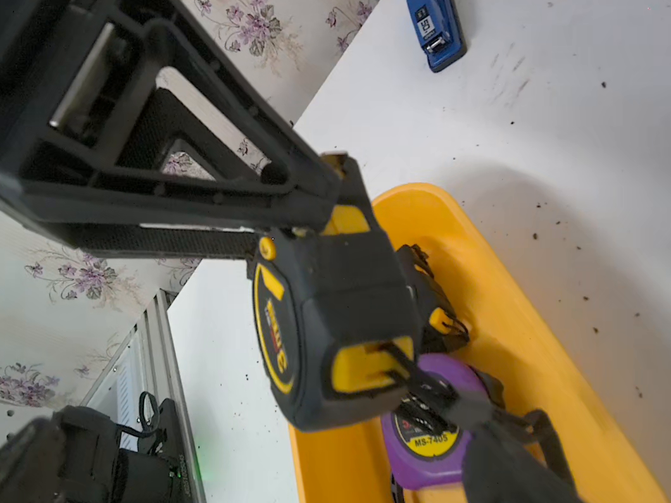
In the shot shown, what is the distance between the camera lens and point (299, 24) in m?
0.614

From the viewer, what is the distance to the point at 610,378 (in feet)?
0.851

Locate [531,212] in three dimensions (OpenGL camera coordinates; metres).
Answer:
(0.128, 0.028, -0.322)

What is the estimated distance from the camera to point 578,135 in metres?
0.322

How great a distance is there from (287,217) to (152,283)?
63.9 centimetres

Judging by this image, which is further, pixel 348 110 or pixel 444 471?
pixel 348 110

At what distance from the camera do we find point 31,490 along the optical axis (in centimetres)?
8.1

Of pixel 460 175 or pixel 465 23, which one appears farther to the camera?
pixel 465 23

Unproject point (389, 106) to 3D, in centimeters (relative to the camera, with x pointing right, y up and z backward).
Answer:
(5.5, 14.9, -46.9)

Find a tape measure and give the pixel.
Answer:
[338,321]

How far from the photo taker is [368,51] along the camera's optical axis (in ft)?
1.801

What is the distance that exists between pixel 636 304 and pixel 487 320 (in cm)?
7.5

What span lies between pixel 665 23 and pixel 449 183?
0.534 ft

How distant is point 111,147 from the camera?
91 mm

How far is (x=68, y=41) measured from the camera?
0.082 metres

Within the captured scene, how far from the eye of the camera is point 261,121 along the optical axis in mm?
111

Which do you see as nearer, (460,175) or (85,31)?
(85,31)

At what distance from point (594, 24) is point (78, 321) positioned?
72.1 centimetres
